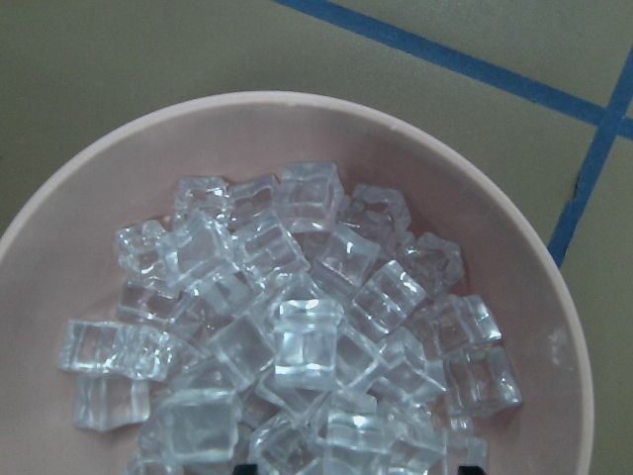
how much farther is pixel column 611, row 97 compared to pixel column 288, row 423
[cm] about 5.0 cm
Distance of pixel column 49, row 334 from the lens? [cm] about 17.8 cm
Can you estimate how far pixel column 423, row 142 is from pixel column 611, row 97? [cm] about 15.4 cm
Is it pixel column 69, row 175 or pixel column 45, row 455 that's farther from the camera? pixel column 45, row 455
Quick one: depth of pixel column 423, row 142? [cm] about 13.8 cm
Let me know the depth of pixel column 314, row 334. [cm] about 15.9 cm
